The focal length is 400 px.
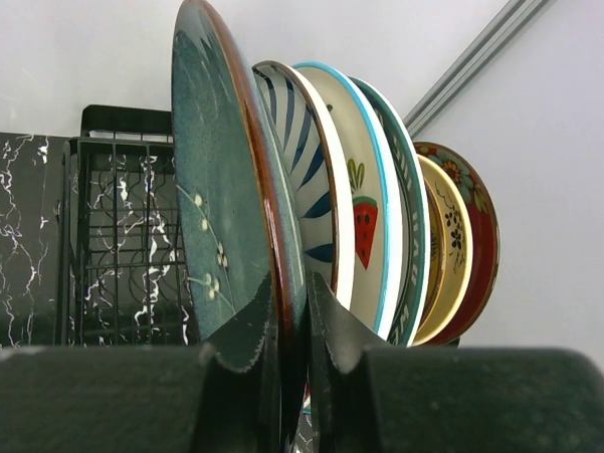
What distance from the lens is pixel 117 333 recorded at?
0.445 m

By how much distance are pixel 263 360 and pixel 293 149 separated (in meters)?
0.121

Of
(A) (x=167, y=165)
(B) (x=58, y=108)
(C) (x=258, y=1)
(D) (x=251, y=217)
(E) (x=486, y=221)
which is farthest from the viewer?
(A) (x=167, y=165)

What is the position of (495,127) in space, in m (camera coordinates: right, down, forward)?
(0.259, -0.133, 0.524)

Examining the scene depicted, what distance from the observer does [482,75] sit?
21.24 inches

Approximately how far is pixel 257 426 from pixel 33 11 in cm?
47.4

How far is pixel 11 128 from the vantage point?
1.652 feet

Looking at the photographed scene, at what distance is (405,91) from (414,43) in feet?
0.299

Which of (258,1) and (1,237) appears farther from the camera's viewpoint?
(1,237)

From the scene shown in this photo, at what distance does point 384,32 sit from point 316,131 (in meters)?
0.394

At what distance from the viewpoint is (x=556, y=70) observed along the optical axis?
1.482ft

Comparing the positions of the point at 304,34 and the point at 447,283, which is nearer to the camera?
the point at 447,283

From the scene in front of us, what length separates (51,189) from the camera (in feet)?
1.631

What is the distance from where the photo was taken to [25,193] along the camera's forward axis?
0.482m

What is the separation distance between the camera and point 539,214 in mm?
474

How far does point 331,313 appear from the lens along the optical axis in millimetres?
99

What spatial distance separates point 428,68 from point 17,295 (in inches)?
23.44

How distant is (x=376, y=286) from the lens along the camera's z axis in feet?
0.521

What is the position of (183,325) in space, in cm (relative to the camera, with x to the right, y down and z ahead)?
(-14.7, 12.3, 48.4)

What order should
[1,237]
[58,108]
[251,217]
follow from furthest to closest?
[58,108] → [1,237] → [251,217]

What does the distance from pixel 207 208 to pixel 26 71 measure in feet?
1.178

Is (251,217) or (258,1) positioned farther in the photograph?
(258,1)

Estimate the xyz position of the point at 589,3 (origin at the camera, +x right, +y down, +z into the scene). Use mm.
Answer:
(307, -238, 420)
